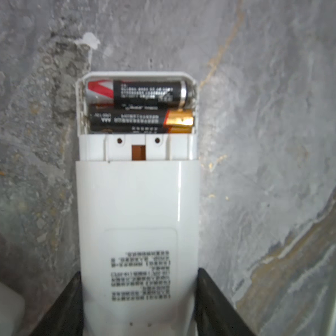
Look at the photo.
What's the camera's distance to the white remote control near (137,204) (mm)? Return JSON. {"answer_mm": 79}
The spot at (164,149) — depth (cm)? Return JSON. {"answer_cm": 8.3}
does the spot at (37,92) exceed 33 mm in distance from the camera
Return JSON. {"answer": true}
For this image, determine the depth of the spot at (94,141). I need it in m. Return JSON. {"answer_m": 0.076}
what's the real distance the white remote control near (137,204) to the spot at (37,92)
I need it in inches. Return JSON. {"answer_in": 2.7}
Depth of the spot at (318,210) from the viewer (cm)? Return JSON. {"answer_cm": 11.5}
